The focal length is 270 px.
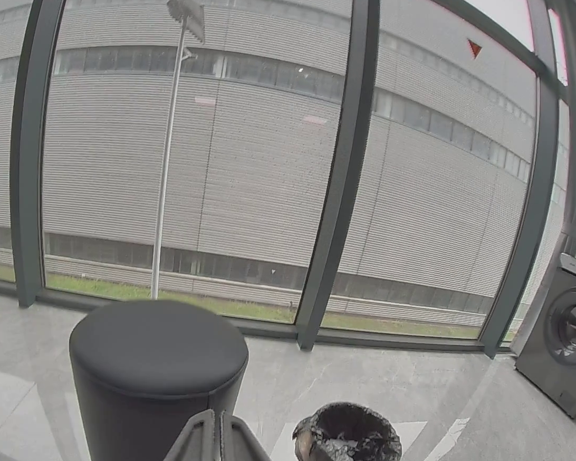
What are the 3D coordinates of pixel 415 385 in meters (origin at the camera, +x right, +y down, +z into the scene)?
(0.655, 0.710, 1.185)

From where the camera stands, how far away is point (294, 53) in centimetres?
117.1

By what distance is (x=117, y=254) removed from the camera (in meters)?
1.161

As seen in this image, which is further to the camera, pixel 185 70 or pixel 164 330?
pixel 185 70

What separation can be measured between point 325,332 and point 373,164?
2.915ft

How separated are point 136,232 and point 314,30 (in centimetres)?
127.4

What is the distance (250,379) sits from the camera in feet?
3.244

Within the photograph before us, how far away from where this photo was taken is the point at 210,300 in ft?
4.352

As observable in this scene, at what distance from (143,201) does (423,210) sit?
4.657ft

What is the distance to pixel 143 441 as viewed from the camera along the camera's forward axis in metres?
0.290

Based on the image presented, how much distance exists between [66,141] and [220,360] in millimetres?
1267

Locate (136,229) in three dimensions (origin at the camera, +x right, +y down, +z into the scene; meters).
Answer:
(-0.705, -0.022, 1.162)

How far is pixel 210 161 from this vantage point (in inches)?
46.58

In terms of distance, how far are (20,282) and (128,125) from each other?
95.8 centimetres

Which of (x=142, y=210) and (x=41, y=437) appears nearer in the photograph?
(x=41, y=437)

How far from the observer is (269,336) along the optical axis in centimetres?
134.4

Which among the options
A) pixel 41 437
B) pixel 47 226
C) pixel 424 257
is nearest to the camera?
pixel 41 437

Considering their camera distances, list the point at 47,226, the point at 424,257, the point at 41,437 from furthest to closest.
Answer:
the point at 424,257 → the point at 47,226 → the point at 41,437

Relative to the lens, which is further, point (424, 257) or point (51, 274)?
point (424, 257)

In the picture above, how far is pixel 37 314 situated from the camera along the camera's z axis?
927 mm

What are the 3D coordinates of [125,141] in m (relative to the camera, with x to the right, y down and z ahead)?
(-0.704, -0.428, 1.071)

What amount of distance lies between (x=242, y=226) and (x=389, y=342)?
1067 mm

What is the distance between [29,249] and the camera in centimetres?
94.1
